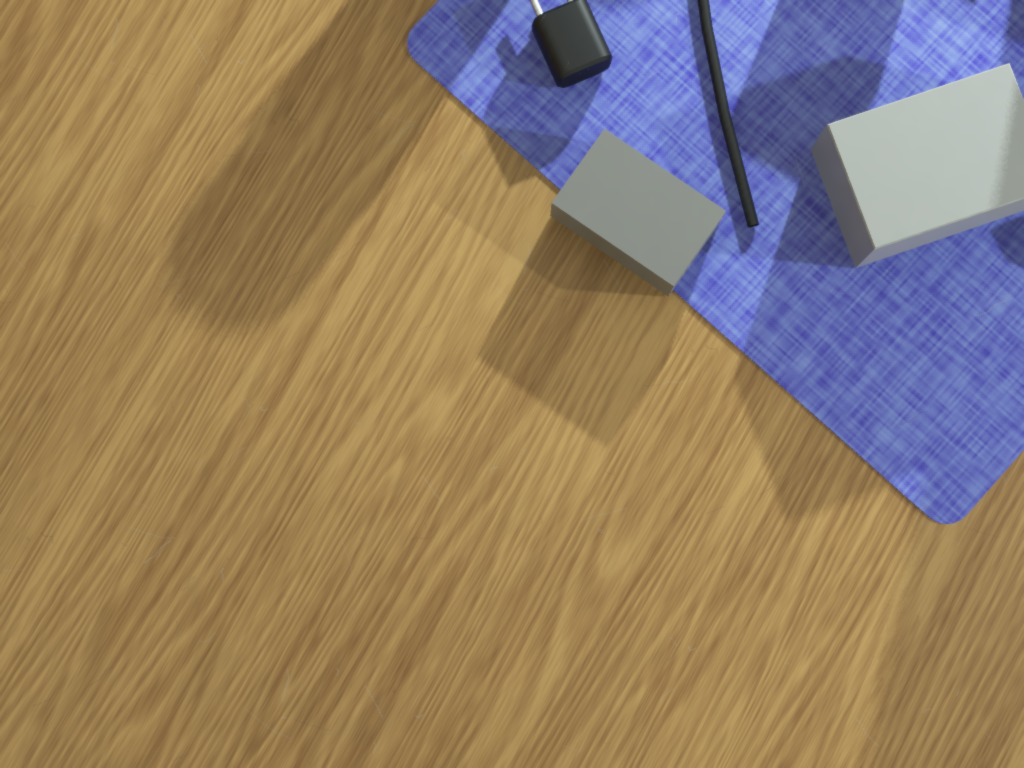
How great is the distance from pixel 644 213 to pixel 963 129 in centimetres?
17.2

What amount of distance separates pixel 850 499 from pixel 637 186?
20.4 cm

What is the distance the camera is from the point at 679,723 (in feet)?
2.919

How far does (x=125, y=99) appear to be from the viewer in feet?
3.063

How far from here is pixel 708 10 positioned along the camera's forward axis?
0.933 m

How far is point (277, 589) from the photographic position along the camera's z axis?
2.948 ft

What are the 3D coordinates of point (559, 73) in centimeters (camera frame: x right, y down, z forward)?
(2.6, -16.8, 91.1)

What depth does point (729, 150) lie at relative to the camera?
923 mm

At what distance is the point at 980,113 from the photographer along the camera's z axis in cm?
88.0

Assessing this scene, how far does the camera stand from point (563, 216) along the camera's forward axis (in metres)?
0.905

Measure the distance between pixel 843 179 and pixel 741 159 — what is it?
6.4 centimetres

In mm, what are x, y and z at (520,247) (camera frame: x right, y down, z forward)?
(5, -75, 923)

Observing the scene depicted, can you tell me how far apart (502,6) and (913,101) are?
0.232 meters

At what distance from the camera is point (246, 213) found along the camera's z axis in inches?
36.43

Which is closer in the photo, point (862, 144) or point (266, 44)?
point (862, 144)

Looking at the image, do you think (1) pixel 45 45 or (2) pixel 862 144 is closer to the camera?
(2) pixel 862 144
